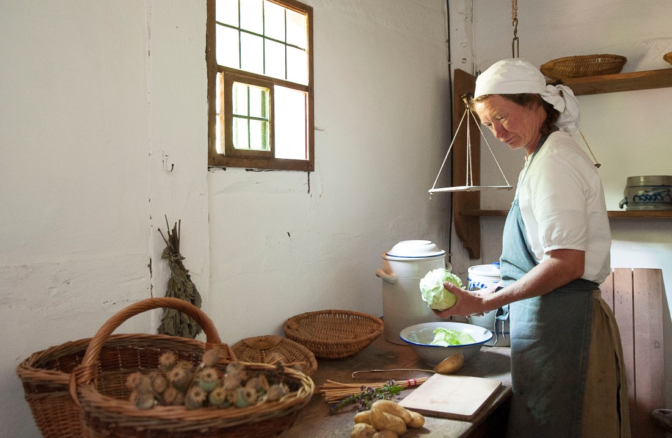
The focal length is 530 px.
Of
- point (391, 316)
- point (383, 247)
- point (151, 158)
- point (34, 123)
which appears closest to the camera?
point (34, 123)

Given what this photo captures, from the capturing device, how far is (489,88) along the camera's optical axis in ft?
6.37

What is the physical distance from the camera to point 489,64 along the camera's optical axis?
373 cm

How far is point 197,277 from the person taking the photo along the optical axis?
6.89 ft

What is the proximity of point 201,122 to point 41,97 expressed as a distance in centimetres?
60

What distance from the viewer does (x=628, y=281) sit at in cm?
280

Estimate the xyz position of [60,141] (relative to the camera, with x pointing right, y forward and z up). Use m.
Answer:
(-0.87, 1.70, 0.25)

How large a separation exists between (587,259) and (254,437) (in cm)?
126

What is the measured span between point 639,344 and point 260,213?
2.05m

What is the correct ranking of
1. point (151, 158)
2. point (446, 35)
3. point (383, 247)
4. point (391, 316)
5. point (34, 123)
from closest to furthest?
1. point (34, 123)
2. point (151, 158)
3. point (391, 316)
4. point (383, 247)
5. point (446, 35)

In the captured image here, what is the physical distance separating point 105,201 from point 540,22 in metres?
3.00

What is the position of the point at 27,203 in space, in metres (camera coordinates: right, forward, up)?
(-0.94, 1.62, 0.05)

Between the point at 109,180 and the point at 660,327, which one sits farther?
the point at 660,327

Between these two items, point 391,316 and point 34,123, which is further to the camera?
point 391,316

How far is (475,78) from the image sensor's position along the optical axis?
3746mm

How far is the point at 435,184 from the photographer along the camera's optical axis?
368 cm

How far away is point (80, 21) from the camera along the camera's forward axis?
175 centimetres

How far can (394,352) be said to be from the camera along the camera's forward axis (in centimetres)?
250

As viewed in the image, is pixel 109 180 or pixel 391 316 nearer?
pixel 109 180

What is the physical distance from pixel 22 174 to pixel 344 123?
1.63m

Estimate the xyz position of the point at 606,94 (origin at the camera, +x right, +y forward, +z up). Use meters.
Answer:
(1.66, 3.28, 0.76)

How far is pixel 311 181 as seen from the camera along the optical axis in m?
2.64

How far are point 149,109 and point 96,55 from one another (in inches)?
9.7
